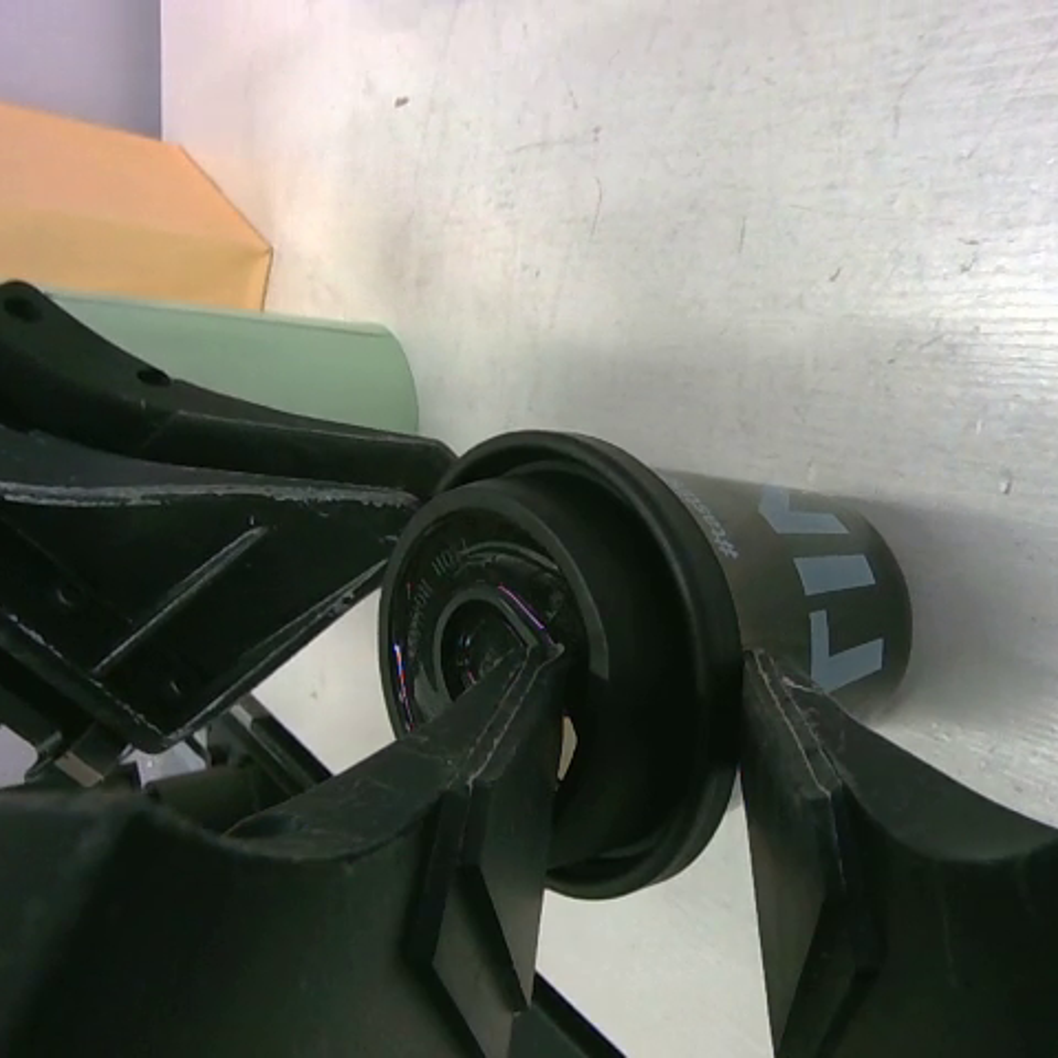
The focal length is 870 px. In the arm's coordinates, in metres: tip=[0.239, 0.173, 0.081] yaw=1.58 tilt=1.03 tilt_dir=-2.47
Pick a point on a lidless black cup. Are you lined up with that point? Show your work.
Lidless black cup: pixel (605, 556)
Spot straight below the gripper: (852, 584)
Offset right in the image ≈ 0.001 m
Offset up in the image ≈ 0.014 m
Image right, in the arm's axes = (cos(yaw), sin(yaw)) = (cos(1.58), sin(1.58)) = (-0.009, 1.000)
Image up, in the arm's axes = (-sin(yaw), cos(yaw)) = (-1.000, -0.009)
Move = offset right × image right + offset up × image up = 0.001 × (-0.009, 1.000) + 0.014 × (-1.000, -0.009) = (-0.014, 0.001) m
Target = tip + move = (0.239, 0.173) + (-0.014, 0.001) = (0.225, 0.174) m
Distance to move = √((-0.014)² + 0.001²) = 0.014 m
Lined up (within 0.02 m)? 0.014 < 0.02, so yes
